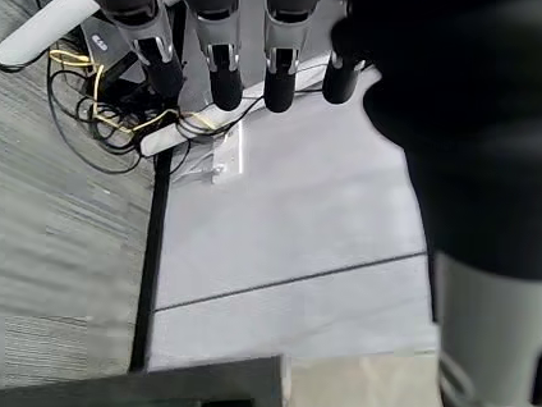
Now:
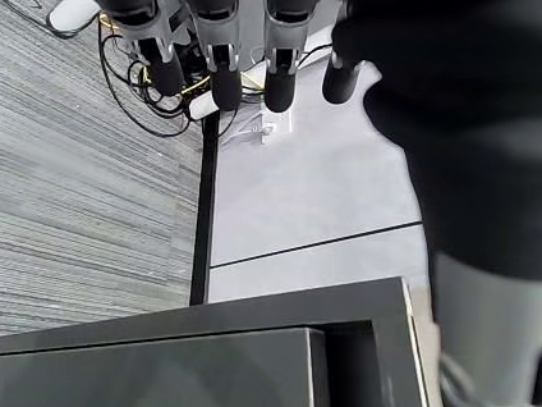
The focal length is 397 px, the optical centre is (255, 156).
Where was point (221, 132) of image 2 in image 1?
[173, 170]
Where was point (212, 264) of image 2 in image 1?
[157, 307]
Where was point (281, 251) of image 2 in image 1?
[229, 293]
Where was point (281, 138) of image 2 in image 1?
[231, 179]
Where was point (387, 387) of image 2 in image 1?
out of view
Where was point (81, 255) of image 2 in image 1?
[10, 300]
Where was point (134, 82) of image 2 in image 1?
[83, 118]
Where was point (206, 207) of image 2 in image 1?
[153, 248]
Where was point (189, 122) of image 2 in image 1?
[140, 158]
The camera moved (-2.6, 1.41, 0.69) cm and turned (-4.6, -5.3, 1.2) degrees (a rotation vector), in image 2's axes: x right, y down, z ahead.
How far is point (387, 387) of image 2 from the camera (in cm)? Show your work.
Match in image 1: out of view, so can't triangulate
Depth by eye ≈ 16.5 cm
